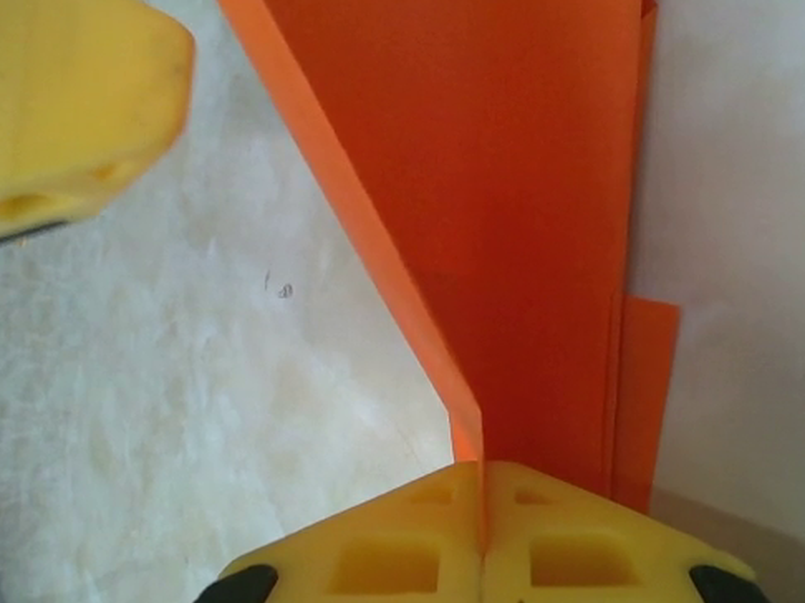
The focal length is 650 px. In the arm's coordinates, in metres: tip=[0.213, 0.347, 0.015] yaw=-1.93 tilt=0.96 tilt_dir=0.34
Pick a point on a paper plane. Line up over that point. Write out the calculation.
Paper plane: at (517, 126)
Going straight down, the gripper lands at: (520, 489)
Offset right in the image ~ 0.010 m
Offset up in the image ~ 0.053 m
Image right, in the arm's axes = (cos(yaw), sin(yaw)) = (cos(-1.93), sin(-1.93)) = (-0.352, -0.936)
Image up, in the arm's axes = (-sin(yaw), cos(yaw)) = (0.936, -0.352)
Move = offset right * image right + offset up * image up = 0.010 * (-0.352, -0.936) + 0.053 * (0.936, -0.352) = (0.046, -0.028) m
New position = tip + move = (0.213, 0.347) + (0.046, -0.028) = (0.259, 0.319) m
Length of the move = sqrt(0.046**2 + (-0.028)**2) = 0.054 m
Lined up before the move (within 0.02 m)? 0.054 >= 0.02, so no
